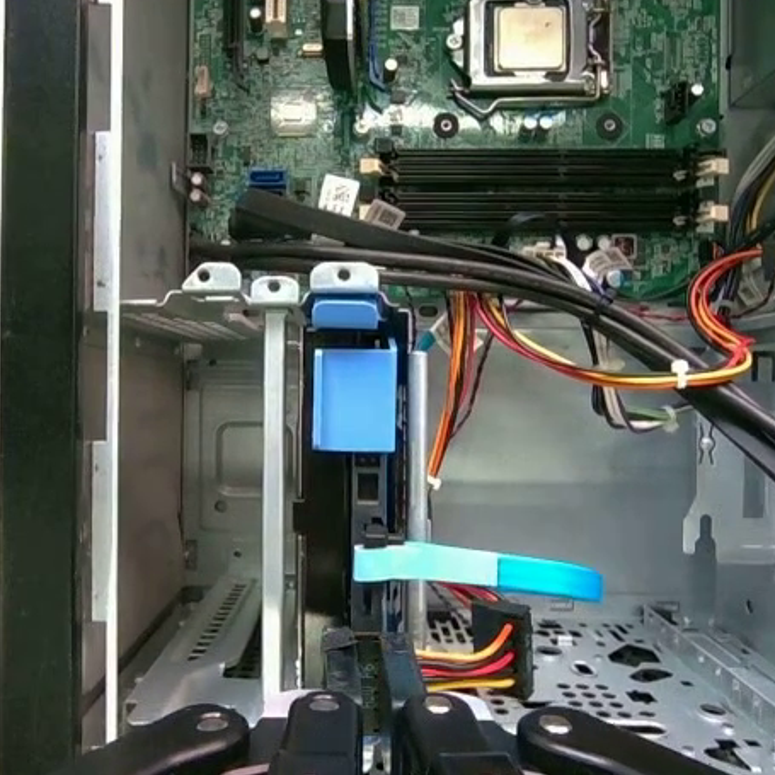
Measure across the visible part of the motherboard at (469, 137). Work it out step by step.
True size: about 24.6 cm
Edges: (191, 137), (721, 137)
Apparent size = 721 - 191 = 530 px
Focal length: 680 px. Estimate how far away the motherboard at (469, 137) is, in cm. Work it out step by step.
Distance from the camera = focal length * true size / apparent size = 680 * 24.6 / 530 = 31.6 cm
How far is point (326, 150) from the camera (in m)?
0.316
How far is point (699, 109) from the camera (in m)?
0.309
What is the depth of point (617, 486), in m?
0.326
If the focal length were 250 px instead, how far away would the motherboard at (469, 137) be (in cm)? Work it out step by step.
Distance from the camera = focal length * true size / apparent size = 250 * 24.6 / 530 = 11.6 cm
